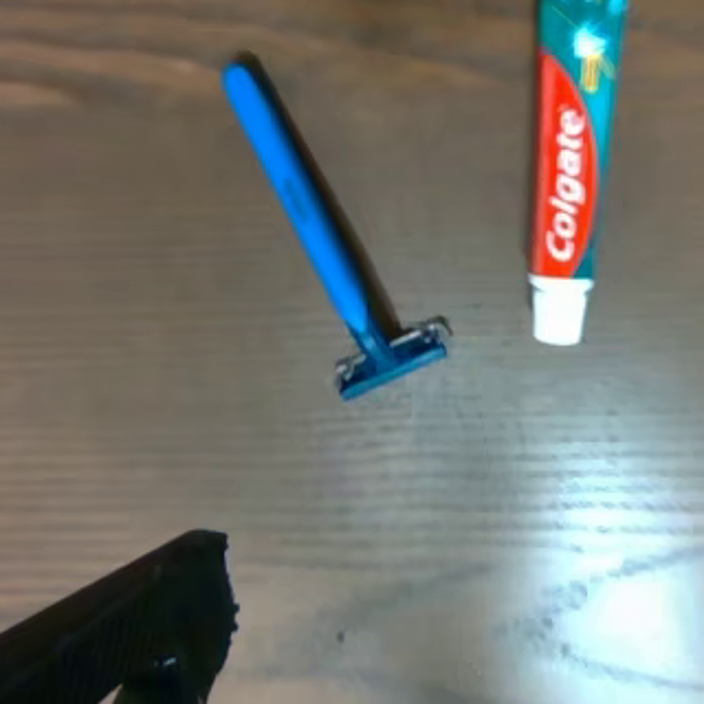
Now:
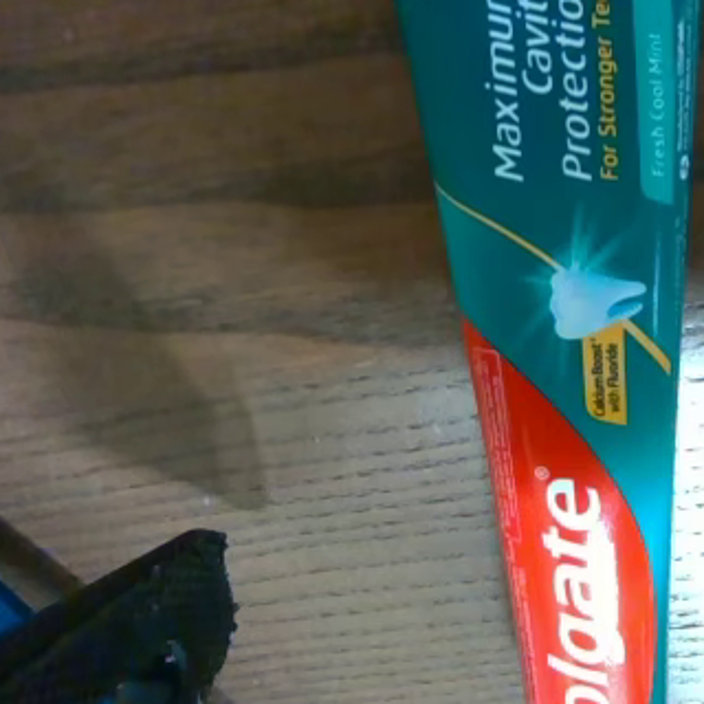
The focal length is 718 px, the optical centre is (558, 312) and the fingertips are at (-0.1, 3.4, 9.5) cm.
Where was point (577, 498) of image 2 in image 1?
[574, 119]
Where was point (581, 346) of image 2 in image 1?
[582, 61]
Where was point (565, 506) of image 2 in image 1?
[568, 123]
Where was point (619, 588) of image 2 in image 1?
[587, 162]
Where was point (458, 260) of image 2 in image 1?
[545, 24]
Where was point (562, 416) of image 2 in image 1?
[573, 86]
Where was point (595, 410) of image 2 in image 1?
[585, 85]
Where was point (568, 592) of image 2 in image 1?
[563, 164]
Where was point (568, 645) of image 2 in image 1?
[560, 191]
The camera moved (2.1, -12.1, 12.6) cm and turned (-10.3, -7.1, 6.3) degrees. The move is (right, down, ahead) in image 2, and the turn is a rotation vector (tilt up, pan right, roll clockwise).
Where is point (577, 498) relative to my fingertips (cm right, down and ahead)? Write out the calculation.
Match in image 1: (574, 119)
Lens distortion: small
With the camera's turn undone = (574, 119) rotated by (10.3, 7.1, -6.3) degrees = (637, -36)
Parallax in y = -36 - 498 = -534 px
Pixels from centre = -36 - 312 = -348 px
Depth = (focal length × move down - pixels from centre × move ahead) / parallax = (718 × (-12.1) - (-348) × 12.6) / (-534) = (-8687.8 - (-4384.8)) / (-534) = -4303 / (-534) = 8.1 cm
Right of the camera = (x - centre x) × depth / focal length = (577 - 558) × 8.1 / 718 = 0.2 cm
Down from the camera = (y - centre y) × depth / focal length = (498 - 312) × 8.1 / 718 = 2.1 cm
Offset = (right, down, depth) - fingertips = (0.2, 2.1, 8.1) - (-0.1, 3.4, 9.5) = (0.3, -1.3, -1.4) cm
Would closing now pinch that exact spot? maybe
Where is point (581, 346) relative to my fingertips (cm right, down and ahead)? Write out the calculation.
Match in image 1: (582, 61)
Lens distortion: small
With the camera's turn undone = (582, 61) rotated by (10.3, 7.1, -6.3) degrees = (640, -105)
Parallax in y = -105 - 346 = -451 px
Pixels from centre = -105 - 312 = -417 px
Depth = (focal length × move down - pixels from centre × move ahead) / parallax = (718 × (-12.1) - (-417) × 12.6) / (-451) = (-8687.8 - (-5254.2)) / (-451) = -3433.6 / (-451) = 7.6 cm
Right of the camera = (x - centre x) × depth / focal length = (581 - 558) × 7.6 / 718 = 0.2 cm
Down from the camera = (y - centre y) × depth / focal length = (346 - 312) × 7.6 / 718 = 0.4 cm
Offset = (right, down, depth) - fingertips = (0.2, 0.4, 7.6) - (-0.1, 3.4, 9.5) = (0.3, -3.0, -1.9) cm
Would closing now pinch that exact spot? no
